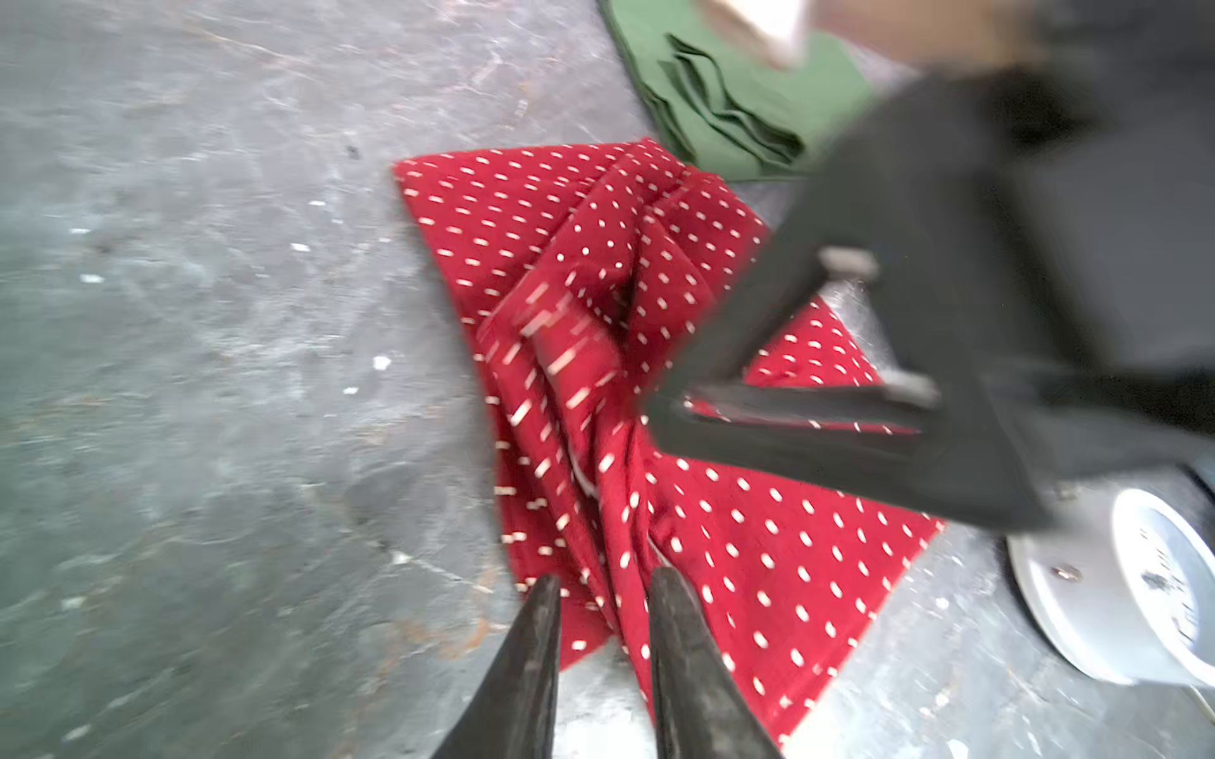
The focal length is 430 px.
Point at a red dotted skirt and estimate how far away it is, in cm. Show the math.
Pixel: (757, 539)
Endpoints: (486, 150), (816, 702)
Size in the image = sqrt((816 - 486)^2 + (702 - 150)^2) = 643 px
Actual size: about 29.0 cm
Distance from the camera = focal length * actual size / size in the image = 430 * 29.0 / 643 = 19.4 cm
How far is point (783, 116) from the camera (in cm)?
32.6
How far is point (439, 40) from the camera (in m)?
0.30
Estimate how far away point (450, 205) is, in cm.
22.1
